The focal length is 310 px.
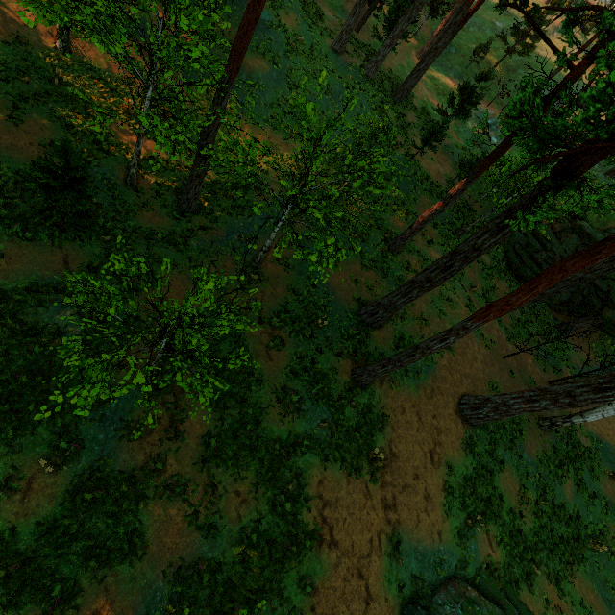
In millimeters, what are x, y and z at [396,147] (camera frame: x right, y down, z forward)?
(6960, -12528, 24078)

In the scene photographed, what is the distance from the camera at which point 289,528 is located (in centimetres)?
991

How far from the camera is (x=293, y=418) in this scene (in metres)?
11.6

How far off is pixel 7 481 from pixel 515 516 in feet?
64.3

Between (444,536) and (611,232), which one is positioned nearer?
(444,536)

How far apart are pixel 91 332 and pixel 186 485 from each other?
5.59m

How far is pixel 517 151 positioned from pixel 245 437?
41673 millimetres

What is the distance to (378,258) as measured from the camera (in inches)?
699

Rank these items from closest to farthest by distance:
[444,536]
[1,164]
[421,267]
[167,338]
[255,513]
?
1. [167,338]
2. [255,513]
3. [1,164]
4. [444,536]
5. [421,267]

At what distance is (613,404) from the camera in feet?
52.1

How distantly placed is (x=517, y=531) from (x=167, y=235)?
68.7 ft

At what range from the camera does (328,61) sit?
79.9 feet

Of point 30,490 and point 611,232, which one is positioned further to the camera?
point 611,232

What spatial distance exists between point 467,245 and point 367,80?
71.8 ft

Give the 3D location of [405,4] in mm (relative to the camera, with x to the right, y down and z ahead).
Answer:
(7657, -23801, 24141)

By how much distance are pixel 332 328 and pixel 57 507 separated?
35.5 ft

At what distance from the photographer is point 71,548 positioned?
740 centimetres

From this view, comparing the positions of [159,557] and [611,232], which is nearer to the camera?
[159,557]

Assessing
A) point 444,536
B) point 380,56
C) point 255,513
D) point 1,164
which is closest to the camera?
point 255,513

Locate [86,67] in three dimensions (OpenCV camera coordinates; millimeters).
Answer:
(-10629, -11555, 14820)

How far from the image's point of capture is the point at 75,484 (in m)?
7.99

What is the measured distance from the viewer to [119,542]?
25.8 feet

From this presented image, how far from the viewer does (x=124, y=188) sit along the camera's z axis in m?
13.3
